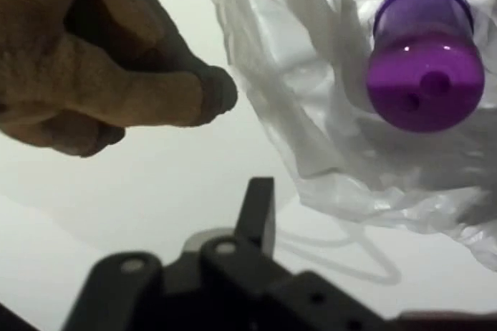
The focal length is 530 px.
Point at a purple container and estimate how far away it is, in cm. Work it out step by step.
Pixel: (425, 73)
Opposite edges: (371, 56), (479, 56)
Span in the image = 479 - 371 = 108 px
True span ~ 4.0 cm
Depth = focal length * true span / span in the image = 530 * 4.0 / 108 = 19.6 cm
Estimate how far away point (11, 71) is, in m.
0.202
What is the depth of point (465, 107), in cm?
20.3
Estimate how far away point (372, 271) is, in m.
0.358
